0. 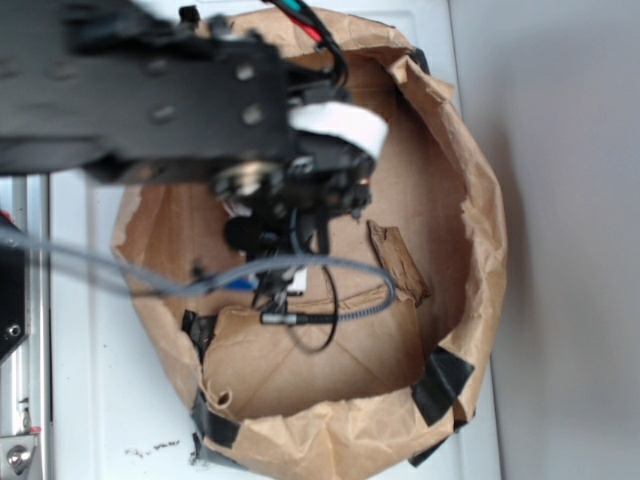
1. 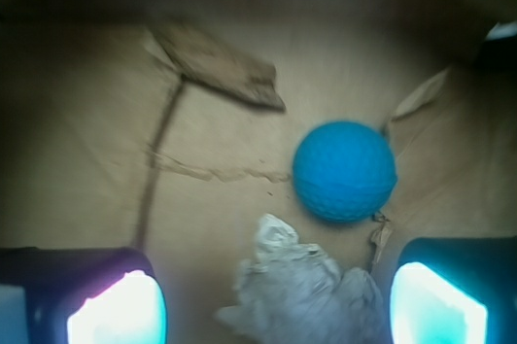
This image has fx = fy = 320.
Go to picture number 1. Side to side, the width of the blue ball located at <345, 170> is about 3.7 cm.
